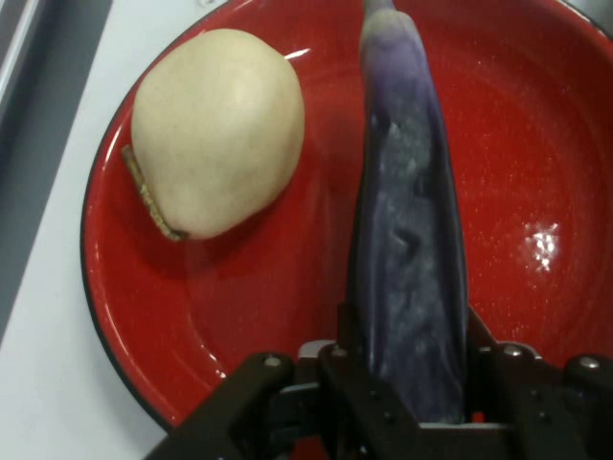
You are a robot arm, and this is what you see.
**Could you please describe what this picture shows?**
A black gripper is at a long purple eggplant over a shiny red dish with a dark rim, which also holds a pale, rounded vegetable-like object.

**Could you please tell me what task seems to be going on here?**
The gripper seems to be picking up or placing an eggplant on a red dish.

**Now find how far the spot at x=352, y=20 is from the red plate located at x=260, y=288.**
144 millimetres

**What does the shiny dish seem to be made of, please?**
Probably enamel-coated metal

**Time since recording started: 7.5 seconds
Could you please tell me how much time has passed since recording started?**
7.5 seconds

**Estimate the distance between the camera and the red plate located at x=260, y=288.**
262 millimetres

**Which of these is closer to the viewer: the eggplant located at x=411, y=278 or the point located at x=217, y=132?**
the eggplant

